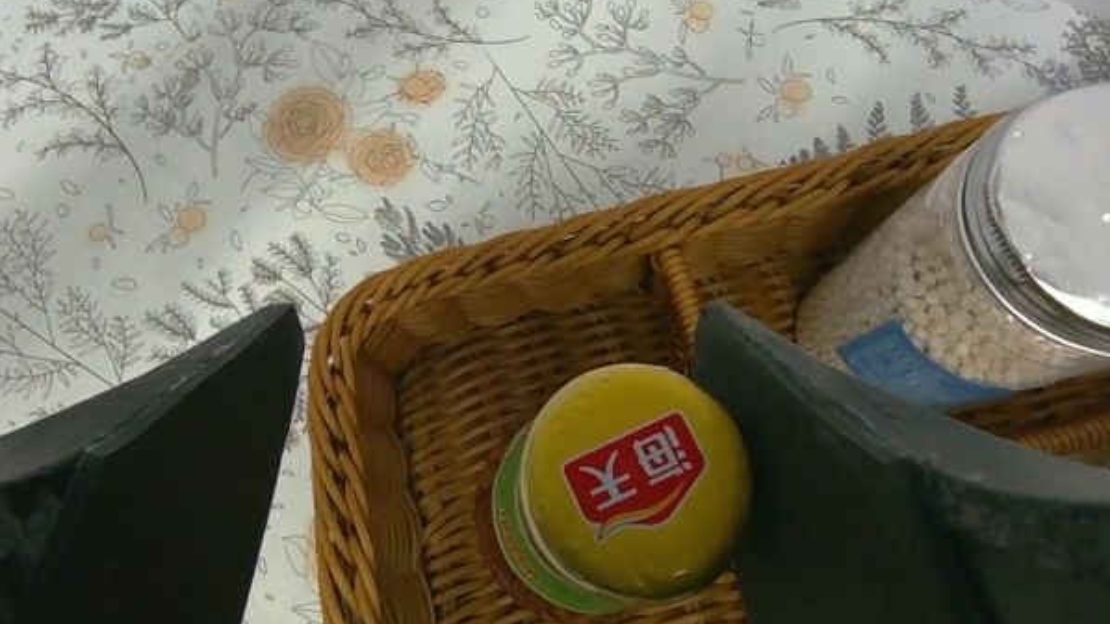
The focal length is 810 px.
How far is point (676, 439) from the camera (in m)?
0.111
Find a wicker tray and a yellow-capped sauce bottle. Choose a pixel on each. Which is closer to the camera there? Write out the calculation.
Wicker tray: pixel (464, 331), depth ≈ 30.8 cm
Yellow-capped sauce bottle: pixel (624, 476), depth ≈ 11.0 cm
Compare the depths: 11.0 < 30.8
Closer: yellow-capped sauce bottle
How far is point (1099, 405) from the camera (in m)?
0.288
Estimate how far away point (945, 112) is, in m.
0.346
